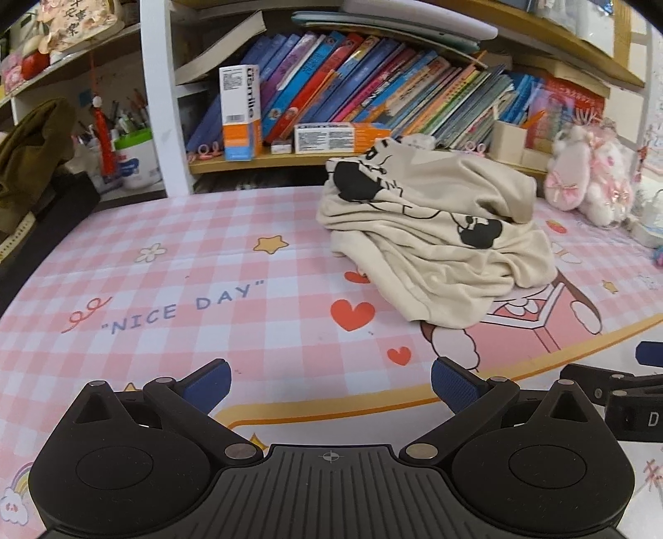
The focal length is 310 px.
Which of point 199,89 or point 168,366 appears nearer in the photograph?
point 168,366

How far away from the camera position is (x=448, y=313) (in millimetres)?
231

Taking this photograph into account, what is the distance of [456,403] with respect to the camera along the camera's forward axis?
0.110 meters

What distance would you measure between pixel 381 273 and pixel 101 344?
240 millimetres

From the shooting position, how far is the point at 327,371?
0.194m

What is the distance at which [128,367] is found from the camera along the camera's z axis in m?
0.187

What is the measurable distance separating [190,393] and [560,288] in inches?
13.07

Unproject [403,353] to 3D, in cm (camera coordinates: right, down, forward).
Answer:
(4.9, 4.6, 20.5)

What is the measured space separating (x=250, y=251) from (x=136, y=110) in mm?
501

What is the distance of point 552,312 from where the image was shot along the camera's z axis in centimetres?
23.2

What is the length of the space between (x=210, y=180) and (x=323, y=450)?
499mm

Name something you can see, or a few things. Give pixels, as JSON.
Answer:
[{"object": "dark olive cloth", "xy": [29, 162]}]

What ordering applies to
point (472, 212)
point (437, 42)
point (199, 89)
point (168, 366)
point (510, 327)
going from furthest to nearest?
point (199, 89)
point (437, 42)
point (472, 212)
point (510, 327)
point (168, 366)

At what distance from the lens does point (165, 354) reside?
0.200m

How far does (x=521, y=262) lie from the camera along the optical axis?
25.0cm

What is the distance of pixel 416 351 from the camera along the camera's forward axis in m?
0.207

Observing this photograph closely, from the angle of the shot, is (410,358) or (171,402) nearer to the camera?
(171,402)

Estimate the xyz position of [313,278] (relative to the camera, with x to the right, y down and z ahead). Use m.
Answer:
(-0.016, -0.006, 0.268)
